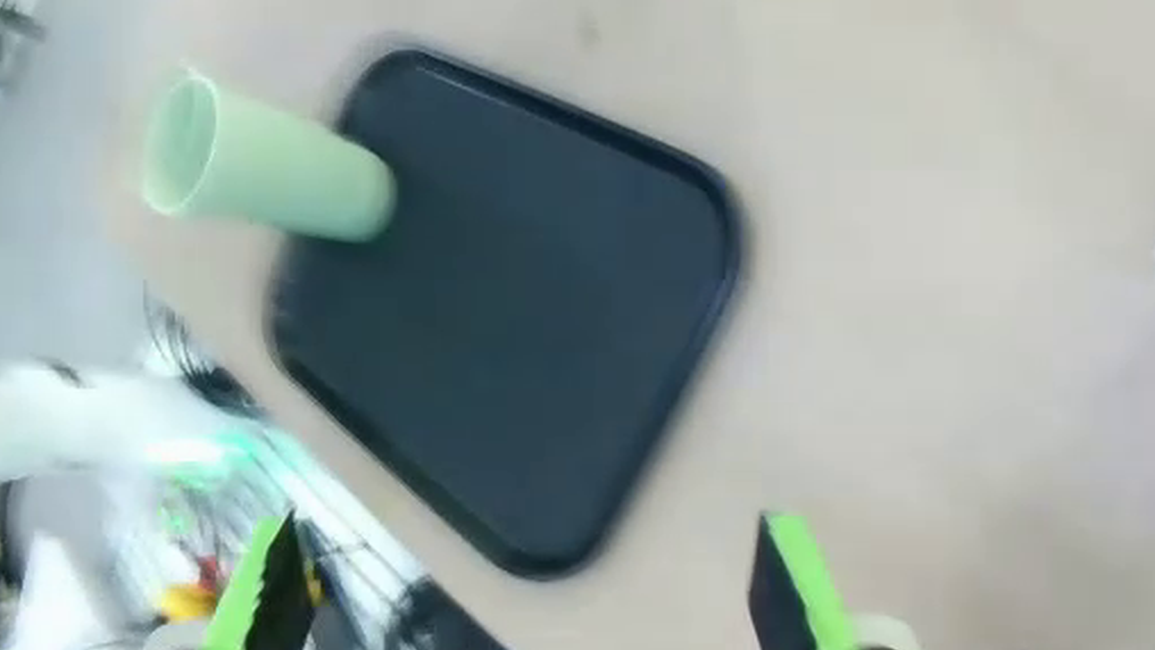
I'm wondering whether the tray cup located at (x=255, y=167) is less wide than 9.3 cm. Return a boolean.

True

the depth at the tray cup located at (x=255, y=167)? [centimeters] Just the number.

47.3

